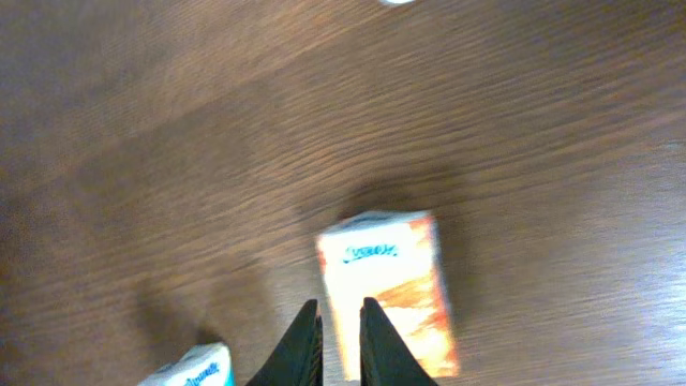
The gripper needs to line up with the orange box near (x=377, y=250); what side-to-side move does that take? right: 1.6 cm
How much does the wrist need to advance for the fingertips to be even with the orange box near (x=377, y=250)? 5.9 cm
